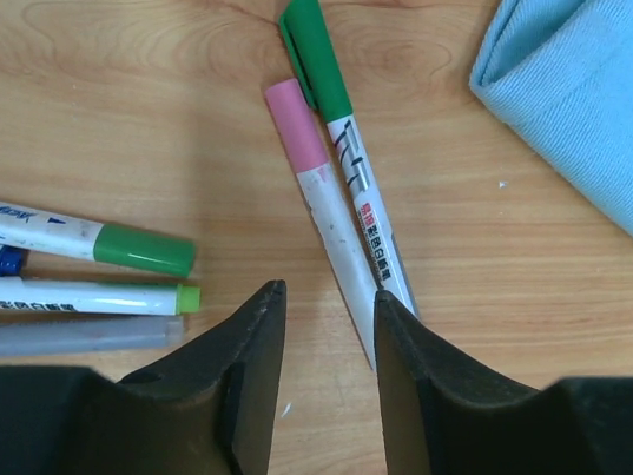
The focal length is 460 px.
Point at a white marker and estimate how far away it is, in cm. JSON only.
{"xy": [308, 157], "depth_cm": 15.9}
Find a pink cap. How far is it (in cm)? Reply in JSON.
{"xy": [292, 116], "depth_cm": 15.6}
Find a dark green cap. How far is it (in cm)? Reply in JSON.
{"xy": [303, 24], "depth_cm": 14.9}
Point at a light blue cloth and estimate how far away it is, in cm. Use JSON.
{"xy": [588, 61], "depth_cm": 15.7}
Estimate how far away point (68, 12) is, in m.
0.142
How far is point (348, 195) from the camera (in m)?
0.173
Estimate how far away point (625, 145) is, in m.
0.170
